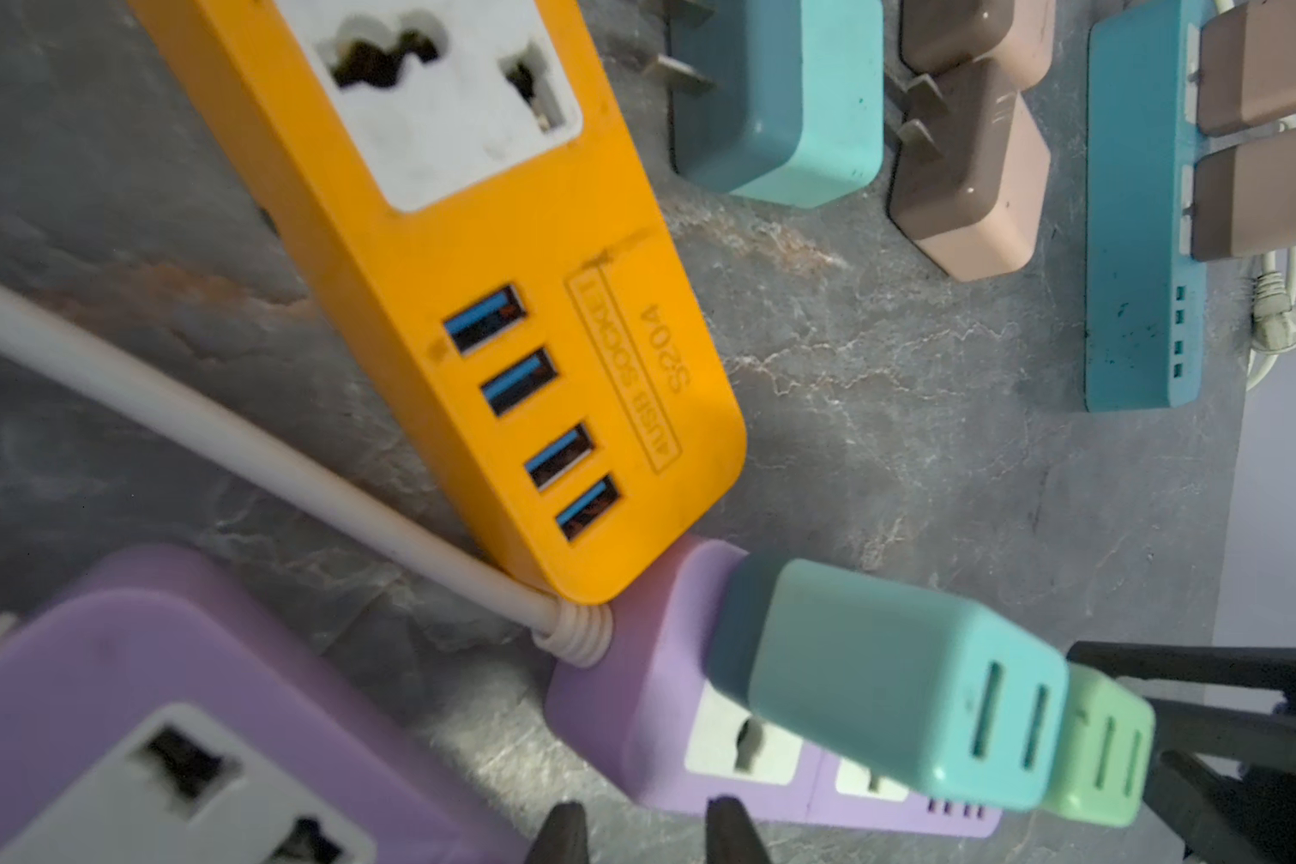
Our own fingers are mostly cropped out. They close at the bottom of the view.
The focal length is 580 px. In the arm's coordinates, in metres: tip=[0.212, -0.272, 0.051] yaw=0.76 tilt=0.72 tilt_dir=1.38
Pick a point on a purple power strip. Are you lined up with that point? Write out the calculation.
Purple power strip: pixel (153, 634)
Spot straight below the gripper: (525, 746)
Offset right in the image ≈ -0.059 m
Offset up in the image ≈ 0.040 m
Image right, in the arm's axes = (cos(yaw), sin(yaw)) = (cos(0.76), sin(0.76)) = (0.725, 0.689)
Image up, in the arm's axes = (-sin(yaw), cos(yaw)) = (-0.689, 0.725)
Move = offset right × image right + offset up × image up = -0.059 × (0.725, 0.689) + 0.040 × (-0.689, 0.725) = (-0.070, -0.012) m
New position = tip + move = (0.212, -0.272) + (-0.070, -0.012) = (0.142, -0.284) m
Length of the move = √((-0.070)² + (-0.012)²) = 0.071 m
Lined up (within 0.02 m)? 0.071 ≥ 0.02, so no
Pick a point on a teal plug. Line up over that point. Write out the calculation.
Teal plug: pixel (896, 673)
Spot straight below the gripper: (525, 746)
Offset right in the image ≈ 0.023 m
Offset up in the image ≈ 0.029 m
Image right, in the arm's axes = (cos(yaw), sin(yaw)) = (cos(0.76), sin(0.76)) = (0.725, 0.689)
Image up, in the arm's axes = (-sin(yaw), cos(yaw)) = (-0.689, 0.725)
Move = offset right × image right + offset up × image up = 0.023 × (0.725, 0.689) + 0.029 × (-0.689, 0.725) = (-0.003, 0.037) m
New position = tip + move = (0.212, -0.272) + (-0.003, 0.037) = (0.209, -0.235) m
Length of the move = √((-0.003)² + 0.037²) = 0.037 m
Lined up before the move (within 0.02 m)? 0.037 ≥ 0.02, so no
